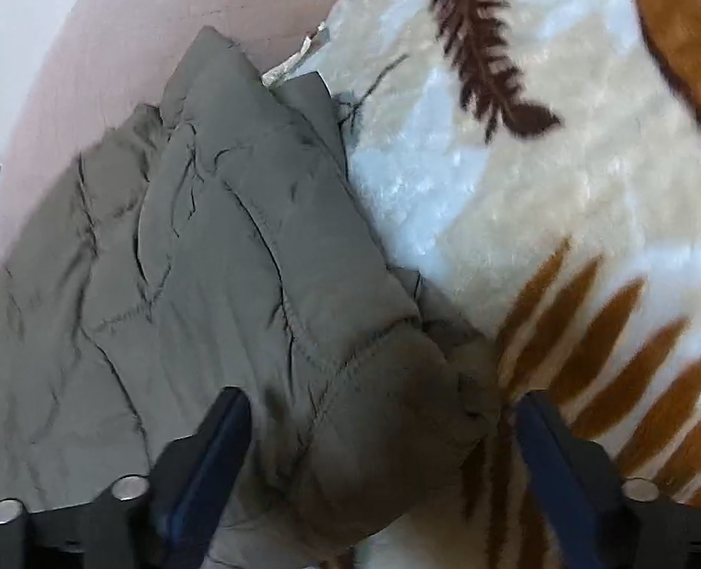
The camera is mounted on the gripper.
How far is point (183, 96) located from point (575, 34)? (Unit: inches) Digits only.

8.4

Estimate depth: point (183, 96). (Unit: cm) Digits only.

24.7

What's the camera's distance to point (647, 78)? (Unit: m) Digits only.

0.137

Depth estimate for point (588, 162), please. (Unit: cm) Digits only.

14.8

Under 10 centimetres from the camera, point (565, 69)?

no

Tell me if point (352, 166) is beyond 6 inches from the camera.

yes

